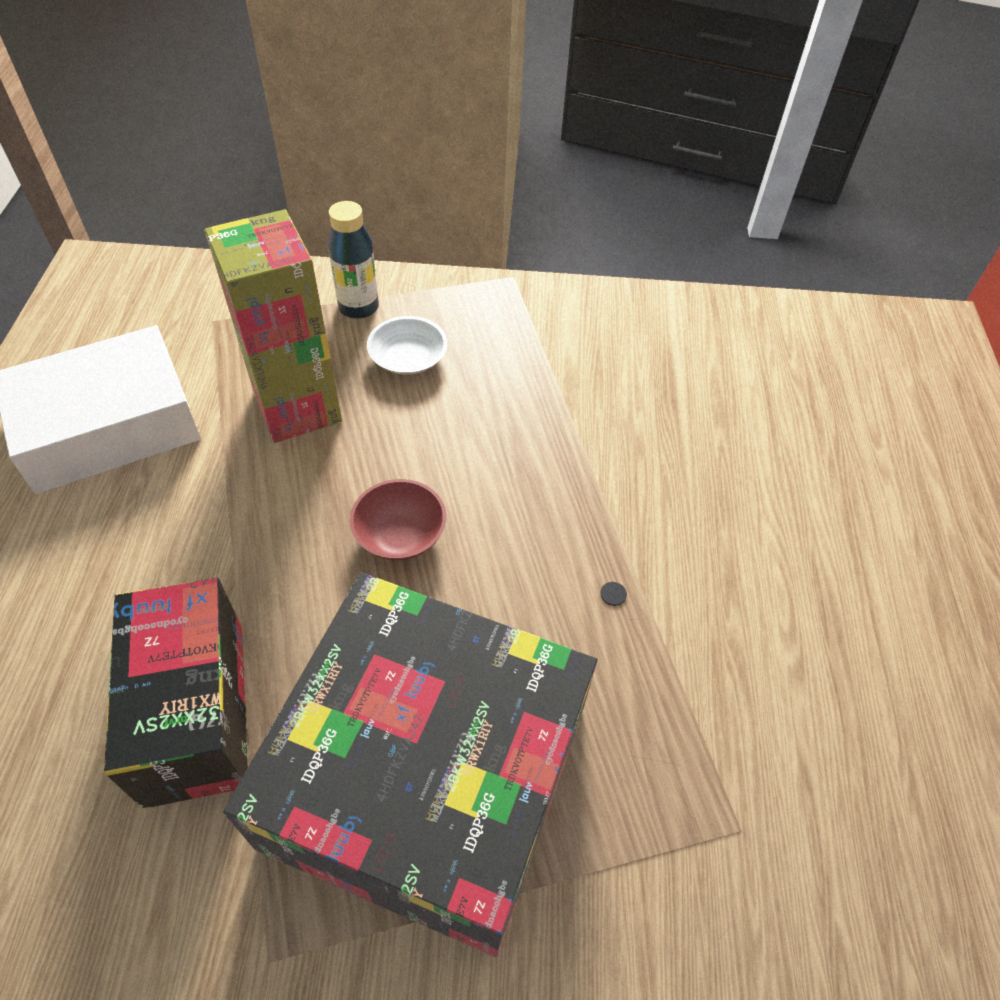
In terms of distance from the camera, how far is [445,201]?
5.637 ft

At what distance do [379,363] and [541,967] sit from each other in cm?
51.7

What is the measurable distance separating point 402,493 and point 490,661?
0.21m

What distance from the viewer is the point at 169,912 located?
525 mm

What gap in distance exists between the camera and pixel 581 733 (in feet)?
1.97

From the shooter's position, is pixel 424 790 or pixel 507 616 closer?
pixel 424 790

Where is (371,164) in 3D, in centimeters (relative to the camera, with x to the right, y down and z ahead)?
(-25.6, -67.0, 166.2)

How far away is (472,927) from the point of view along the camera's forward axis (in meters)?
0.46

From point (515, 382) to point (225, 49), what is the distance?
8.449 feet

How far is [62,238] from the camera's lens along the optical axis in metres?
1.70

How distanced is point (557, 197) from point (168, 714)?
6.874ft

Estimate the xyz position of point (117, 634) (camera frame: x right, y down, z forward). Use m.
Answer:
(-0.254, 0.089, 0.552)

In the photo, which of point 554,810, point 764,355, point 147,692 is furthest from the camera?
point 764,355

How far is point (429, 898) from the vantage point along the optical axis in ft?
1.48

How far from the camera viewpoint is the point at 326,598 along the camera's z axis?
65.8 centimetres

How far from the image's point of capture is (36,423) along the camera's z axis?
690 millimetres

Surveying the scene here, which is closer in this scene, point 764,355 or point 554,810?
point 554,810

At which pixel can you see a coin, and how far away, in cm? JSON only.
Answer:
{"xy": [613, 593], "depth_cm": 66.6}
